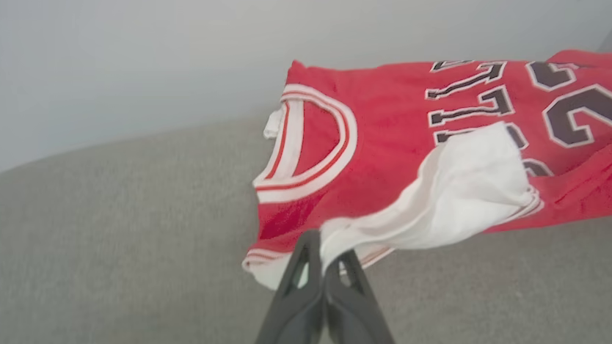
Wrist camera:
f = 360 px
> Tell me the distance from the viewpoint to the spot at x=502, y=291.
Approx. 21.9 centimeters.
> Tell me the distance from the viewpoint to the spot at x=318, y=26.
Approx. 46.1 centimeters.
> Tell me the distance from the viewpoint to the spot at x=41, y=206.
Approx. 29.0 centimeters.
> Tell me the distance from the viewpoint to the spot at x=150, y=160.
Approx. 30.4 centimeters.
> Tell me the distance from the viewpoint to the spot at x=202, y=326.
Approx. 22.5 centimeters.
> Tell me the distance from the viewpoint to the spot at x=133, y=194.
Approx. 28.6 centimeters.
